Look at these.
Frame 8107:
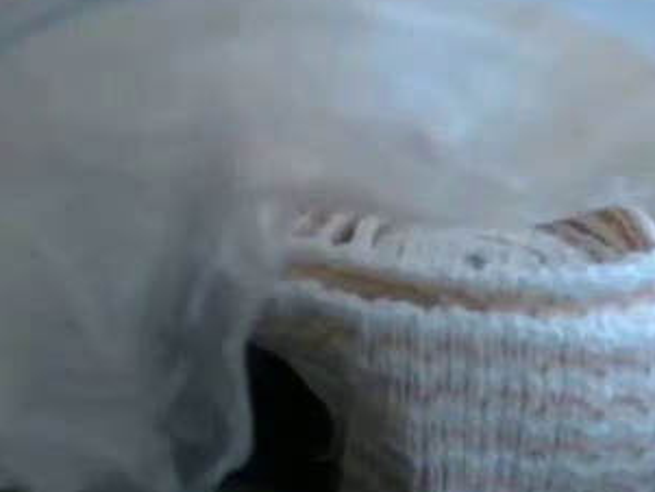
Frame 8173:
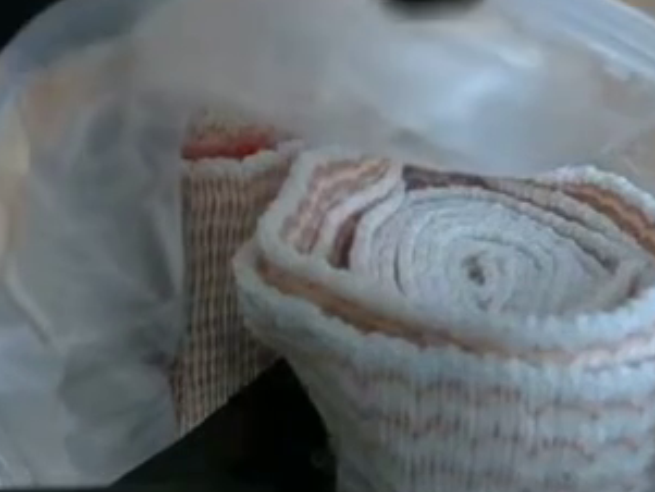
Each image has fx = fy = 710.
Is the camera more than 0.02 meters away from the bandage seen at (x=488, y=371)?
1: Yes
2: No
1

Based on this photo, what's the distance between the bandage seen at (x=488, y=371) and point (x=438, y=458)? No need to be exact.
0.01 meters

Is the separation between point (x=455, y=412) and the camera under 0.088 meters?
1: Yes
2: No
1

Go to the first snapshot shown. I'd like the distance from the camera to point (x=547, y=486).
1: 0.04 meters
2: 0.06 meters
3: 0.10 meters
2

